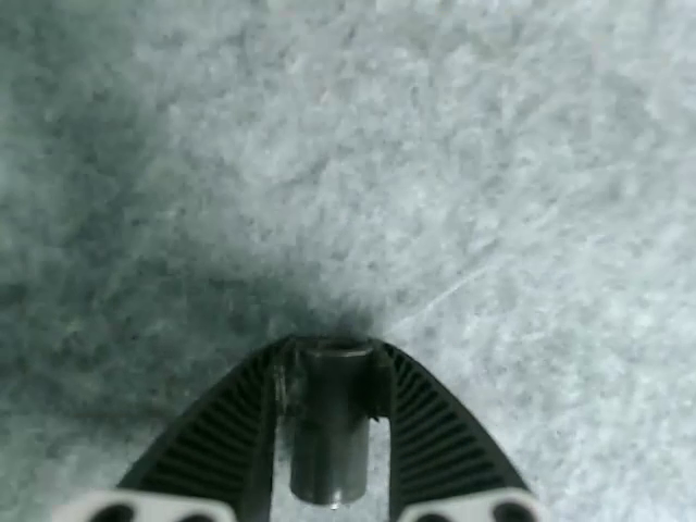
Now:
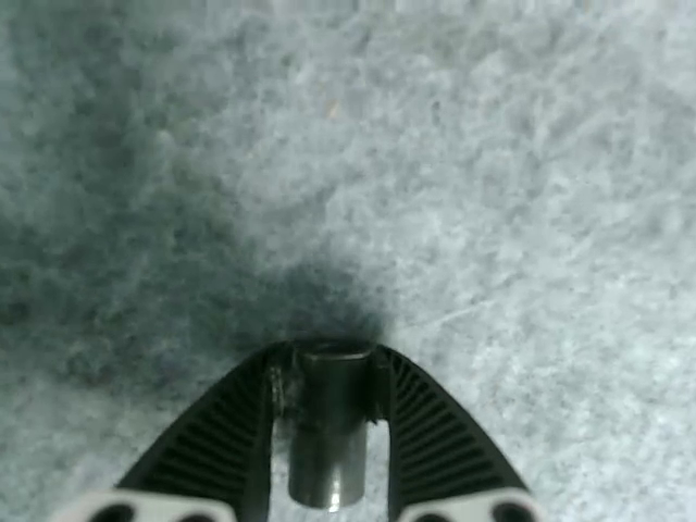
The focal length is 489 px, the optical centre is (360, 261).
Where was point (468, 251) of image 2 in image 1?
[450, 220]
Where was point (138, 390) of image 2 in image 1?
[136, 370]
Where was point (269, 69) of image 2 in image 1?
[267, 61]
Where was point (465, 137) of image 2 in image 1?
[441, 118]
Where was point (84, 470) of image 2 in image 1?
[76, 458]
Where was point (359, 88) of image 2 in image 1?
[346, 77]
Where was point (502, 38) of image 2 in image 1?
[471, 33]
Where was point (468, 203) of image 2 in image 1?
[447, 176]
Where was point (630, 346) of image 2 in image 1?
[605, 305]
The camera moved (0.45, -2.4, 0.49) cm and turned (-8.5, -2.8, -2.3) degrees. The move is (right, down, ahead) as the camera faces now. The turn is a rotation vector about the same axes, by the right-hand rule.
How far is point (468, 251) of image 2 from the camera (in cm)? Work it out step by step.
Match in image 1: (450, 220)
Lens distortion: small
Without the rotation = (450, 220) rotated by (8.5, 2.8, 2.3) degrees = (481, 149)
Parallax in y = 149 − 251 = -102 px
Pixels from centre = 149 − 261 = -112 px
Depth = (focal length × move down − pixels from centre × move ahead) / parallax = (489 × (-2.4) − (-112) × 0.49) / (-102) = (-1173.6 − (-54.88)) / (-102) = -1118.72 / (-102) = 11.0 cm
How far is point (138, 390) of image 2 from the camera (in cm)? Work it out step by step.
Match in image 1: (136, 370)
Lens distortion: small
Without the rotation = (136, 370) rotated by (8.5, 2.8, 2.3) degrees = (166, 286)
Parallax in y = 286 − 390 = -104 px
Pixels from centre = 286 − 261 = 25 px
Depth = (focal length × move down − pixels from centre × move ahead) / parallax = (489 × (-2.4) − 25 × 0.49) / (-104) = (-1173.6 − 12.25) / (-104) = -1185.85 / (-104) = 11.4 cm
